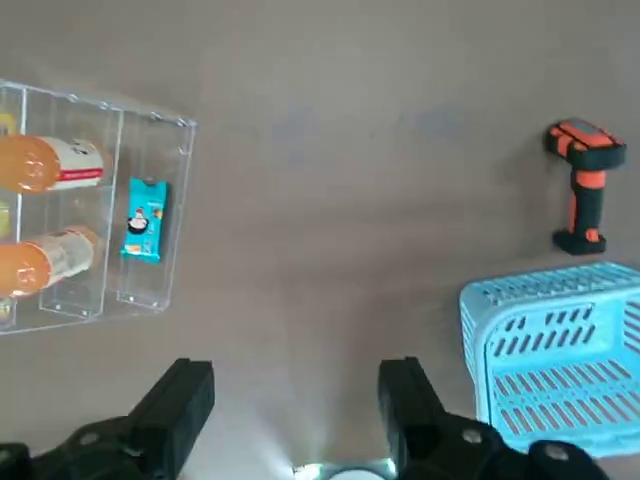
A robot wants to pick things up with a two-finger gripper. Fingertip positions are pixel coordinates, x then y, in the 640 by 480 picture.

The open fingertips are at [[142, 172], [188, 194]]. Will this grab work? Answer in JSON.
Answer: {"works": false, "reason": "slips"}

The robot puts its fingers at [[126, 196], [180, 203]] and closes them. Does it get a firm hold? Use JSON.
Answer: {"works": true}

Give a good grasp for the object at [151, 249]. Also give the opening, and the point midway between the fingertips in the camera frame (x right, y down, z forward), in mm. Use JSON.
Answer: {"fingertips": [[127, 201], [177, 213]], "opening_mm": 81, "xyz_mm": [-267, -58, 604]}

